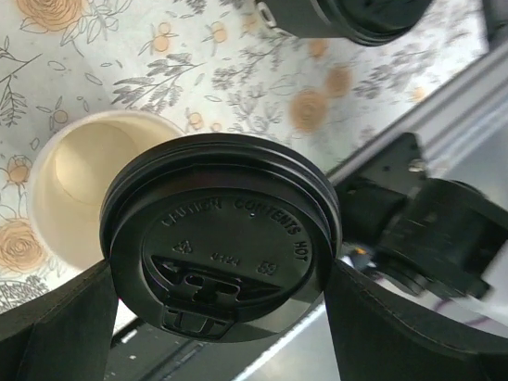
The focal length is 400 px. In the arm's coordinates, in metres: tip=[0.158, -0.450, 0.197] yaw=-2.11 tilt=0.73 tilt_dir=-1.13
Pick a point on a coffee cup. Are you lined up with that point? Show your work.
Coffee cup: at (91, 148)
Going straight down, the gripper lands at: (225, 262)
Offset right in the picture ≈ -0.022 m
Offset up in the picture ≈ 0.023 m
Picture right, in the arm's axes = (cos(yaw), sin(yaw)) = (cos(-2.11), sin(-2.11)) = (-0.513, -0.858)
Picture up, in the arm's axes = (-sin(yaw), cos(yaw)) = (0.858, -0.513)
Move = offset right × picture right + offset up × picture up = -0.022 × (-0.513, -0.858) + 0.023 × (0.858, -0.513) = (0.031, 0.007) m
Goal = tip + move = (0.158, -0.450) + (0.031, 0.007) = (0.189, -0.443) m
Distance to move = √(0.031² + 0.007²) = 0.032 m
Lined up (within 0.02 m)? 0.032 ≥ 0.02, so no
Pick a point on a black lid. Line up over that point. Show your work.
Black lid: at (222, 229)
Going straight down, the gripper lands at: (225, 262)
Offset right in the picture ≈ -0.007 m
Offset up in the picture ≈ 0.018 m
Picture right, in the arm's axes = (cos(yaw), sin(yaw)) = (cos(-2.11), sin(-2.11)) = (-0.513, -0.858)
Picture up, in the arm's axes = (-sin(yaw), cos(yaw)) = (0.858, -0.513)
Move = offset right × picture right + offset up × picture up = -0.007 × (-0.513, -0.858) + 0.018 × (0.858, -0.513) = (0.019, -0.003) m
Goal = tip + move = (0.158, -0.450) + (0.019, -0.003) = (0.177, -0.453) m
Distance to move = √(0.019² + (-0.003)²) = 0.019 m
Lined up already (within 0.02 m)? 0.019 < 0.02, so yes
